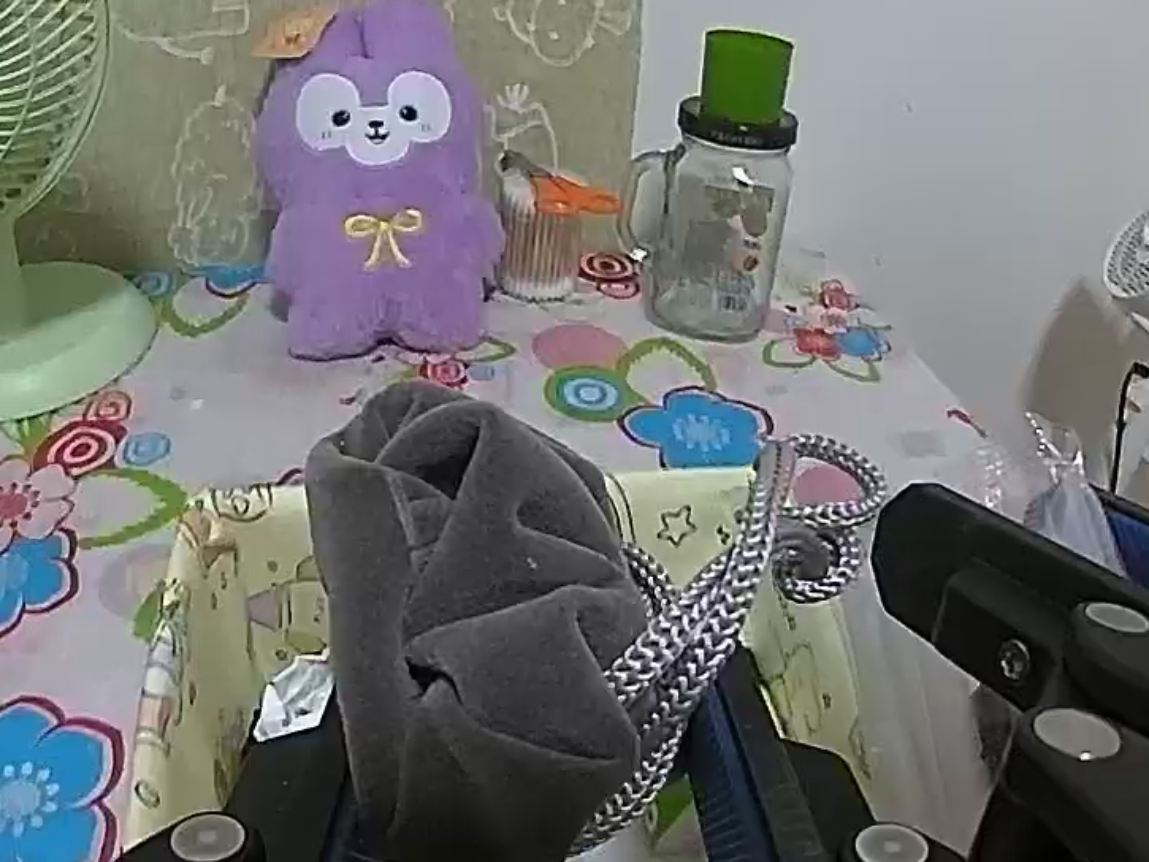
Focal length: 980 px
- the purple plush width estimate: 12.3 cm
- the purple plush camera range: 53.9 cm
